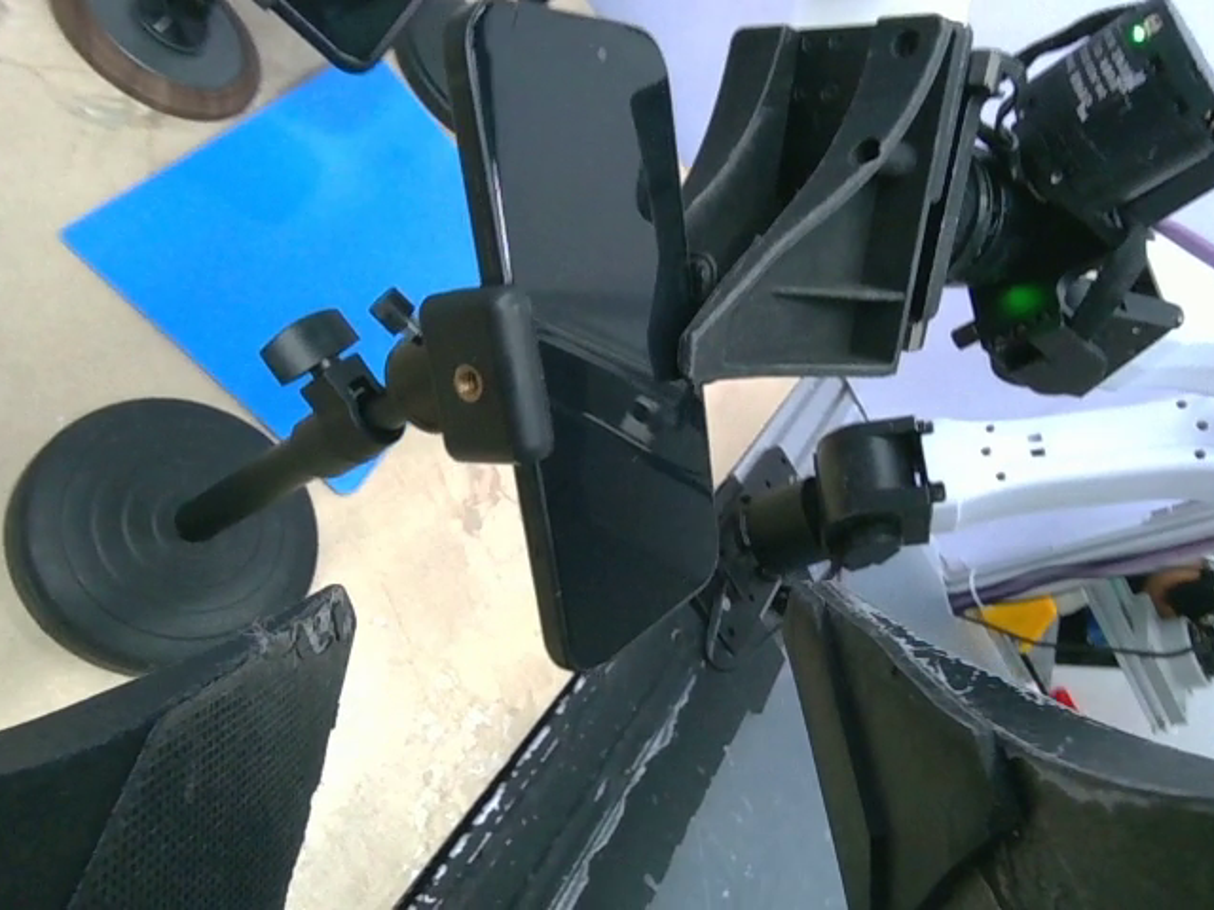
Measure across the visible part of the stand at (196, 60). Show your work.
Physical size ≈ 8.1 cm
Endpoints: (88, 60), (257, 60)
Size in pixels = 257 - 88 = 169 px
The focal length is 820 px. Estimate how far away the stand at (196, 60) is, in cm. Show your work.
Distance from the camera = focal length × physical size / size in pixels = 820 × 8.1 / 169 = 39.3 cm
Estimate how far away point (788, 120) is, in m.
0.25
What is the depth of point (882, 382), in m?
0.83
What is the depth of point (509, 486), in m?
0.47
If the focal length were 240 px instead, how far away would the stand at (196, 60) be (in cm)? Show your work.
Distance from the camera = focal length × physical size / size in pixels = 240 × 8.1 / 169 = 11.5 cm
